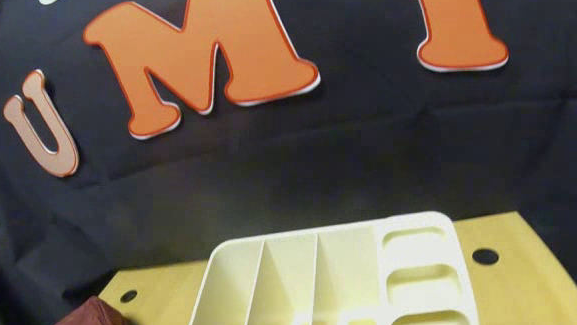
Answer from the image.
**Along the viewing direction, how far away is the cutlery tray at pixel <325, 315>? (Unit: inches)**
about 17.7 inches

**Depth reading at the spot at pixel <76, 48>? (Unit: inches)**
about 19.3 inches

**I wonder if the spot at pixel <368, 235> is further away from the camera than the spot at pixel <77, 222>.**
no

